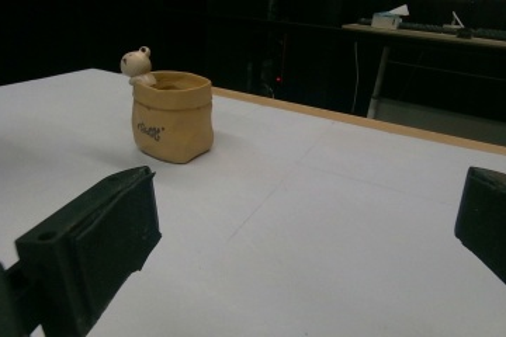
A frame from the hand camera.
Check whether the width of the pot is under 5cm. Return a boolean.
False
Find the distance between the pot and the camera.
From the lens, the pot is about 28.8cm away.
